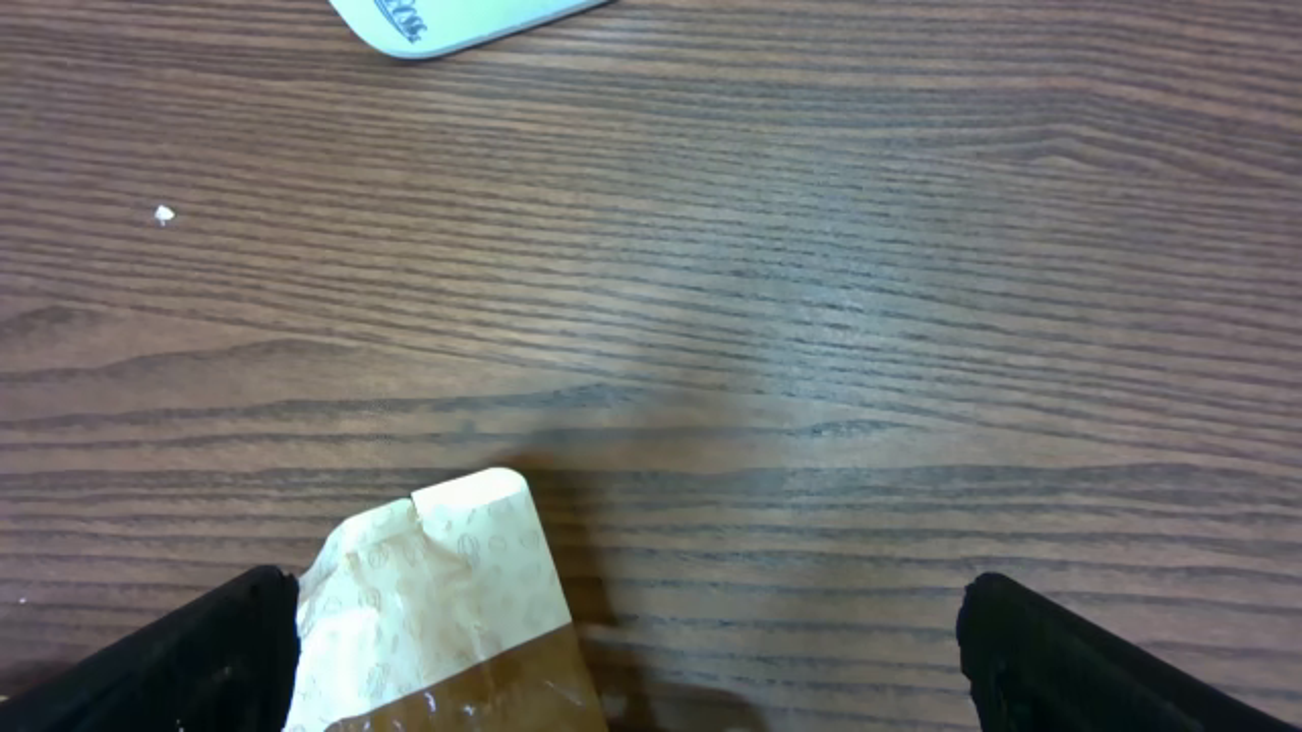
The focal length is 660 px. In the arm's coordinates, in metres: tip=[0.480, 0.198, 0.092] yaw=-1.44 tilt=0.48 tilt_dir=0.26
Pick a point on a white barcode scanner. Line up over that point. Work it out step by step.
White barcode scanner: at (413, 29)
Spot straight below the gripper: (668, 500)
Gap right in the image ≈ -0.074 m
Gap up in the image ≈ 0.137 m
Image right, in the arm's axes = (cos(yaw), sin(yaw)) = (cos(-1.44), sin(-1.44)) = (0.130, -0.991)
Image up, in the arm's axes = (-sin(yaw), cos(yaw)) = (0.991, 0.130)
Move = gap right × image right + gap up × image up = -0.074 × (0.130, -0.991) + 0.137 × (0.991, 0.130) = (0.126, 0.091) m
Target = tip + move = (0.480, 0.198) + (0.126, 0.091) = (0.606, 0.289) m
Distance to move = √(0.126² + 0.091²) = 0.155 m
Lined up before the move (within 0.02 m)? 0.155 ≥ 0.02, so no
